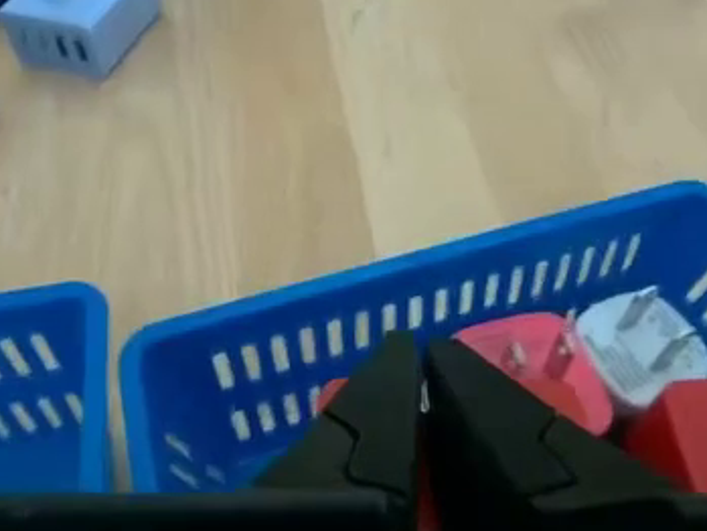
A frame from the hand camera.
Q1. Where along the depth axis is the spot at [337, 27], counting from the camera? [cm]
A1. 30.7

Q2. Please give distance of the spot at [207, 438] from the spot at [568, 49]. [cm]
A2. 23.6

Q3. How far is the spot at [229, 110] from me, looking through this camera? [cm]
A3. 27.2

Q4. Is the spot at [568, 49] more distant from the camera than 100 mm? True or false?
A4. True

